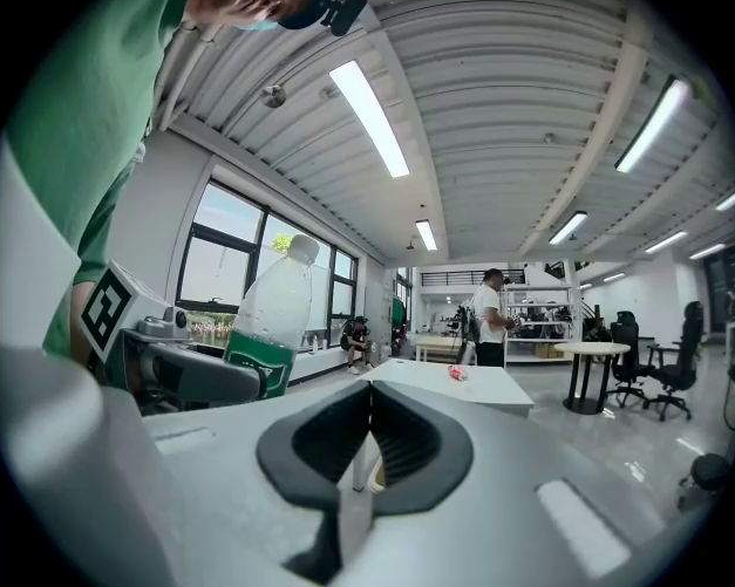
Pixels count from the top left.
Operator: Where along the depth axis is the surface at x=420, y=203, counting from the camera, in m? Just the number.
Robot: 2.519
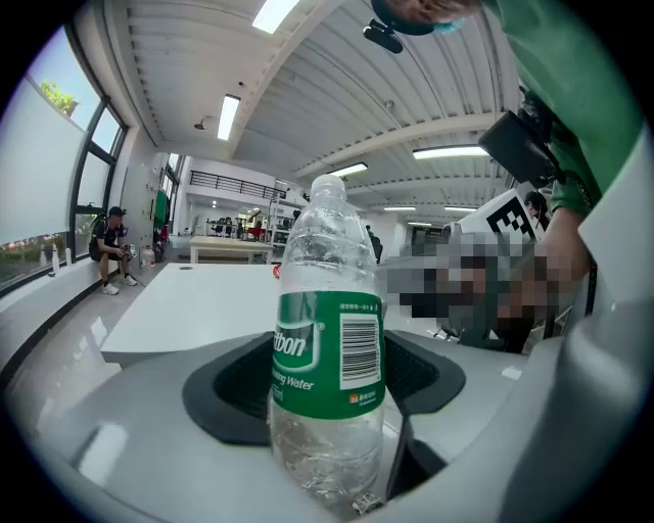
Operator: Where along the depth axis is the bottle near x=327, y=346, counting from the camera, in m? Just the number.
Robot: 0.076
